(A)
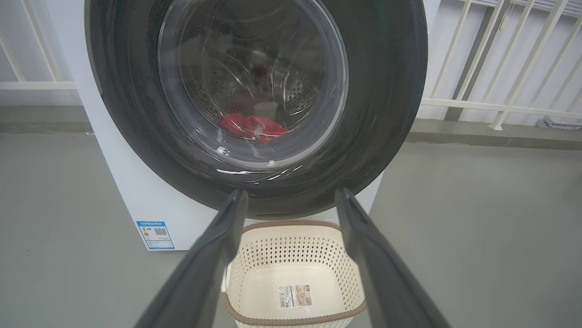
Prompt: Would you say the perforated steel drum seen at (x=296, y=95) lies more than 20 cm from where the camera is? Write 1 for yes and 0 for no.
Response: 1

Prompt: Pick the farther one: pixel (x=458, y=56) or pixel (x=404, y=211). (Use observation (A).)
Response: pixel (x=458, y=56)

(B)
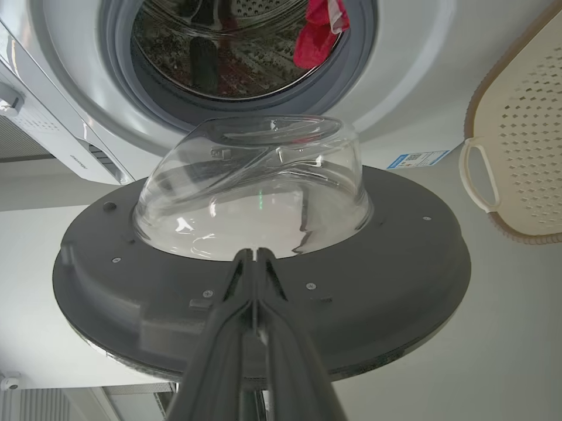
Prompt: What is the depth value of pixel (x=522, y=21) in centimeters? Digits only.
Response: 33.1

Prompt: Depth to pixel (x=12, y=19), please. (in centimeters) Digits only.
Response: 23.6

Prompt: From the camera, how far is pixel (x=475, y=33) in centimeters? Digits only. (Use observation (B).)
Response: 34.2

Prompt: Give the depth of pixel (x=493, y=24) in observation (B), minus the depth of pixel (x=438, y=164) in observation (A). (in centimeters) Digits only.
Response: -83.8

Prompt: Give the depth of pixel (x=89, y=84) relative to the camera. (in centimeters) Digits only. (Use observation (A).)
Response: 37.1

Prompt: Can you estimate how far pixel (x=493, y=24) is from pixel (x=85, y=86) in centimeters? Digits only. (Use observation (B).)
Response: 48.5

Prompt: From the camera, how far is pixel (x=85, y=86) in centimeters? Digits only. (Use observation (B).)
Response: 33.9

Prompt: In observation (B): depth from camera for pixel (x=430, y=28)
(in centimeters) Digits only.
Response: 34.0

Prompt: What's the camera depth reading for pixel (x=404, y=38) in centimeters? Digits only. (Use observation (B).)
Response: 34.9

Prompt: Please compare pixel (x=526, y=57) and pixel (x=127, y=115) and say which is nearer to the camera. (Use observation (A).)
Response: pixel (x=127, y=115)

